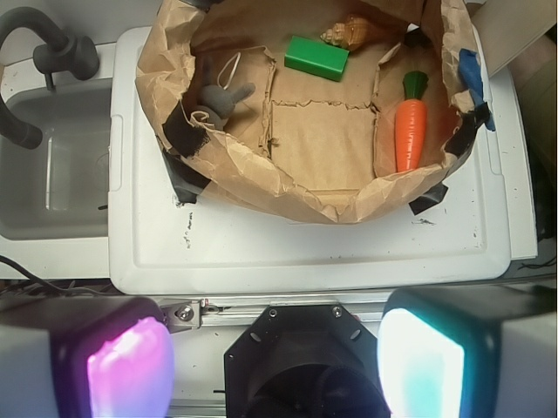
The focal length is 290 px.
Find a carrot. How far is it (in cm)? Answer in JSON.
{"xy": [411, 113], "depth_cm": 27.2}
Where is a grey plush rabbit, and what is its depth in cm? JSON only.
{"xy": [218, 102], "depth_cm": 26.2}
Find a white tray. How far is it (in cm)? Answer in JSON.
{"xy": [207, 247], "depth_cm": 28.5}
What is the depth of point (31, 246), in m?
0.30
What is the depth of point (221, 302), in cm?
28.2
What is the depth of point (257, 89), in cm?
29.7
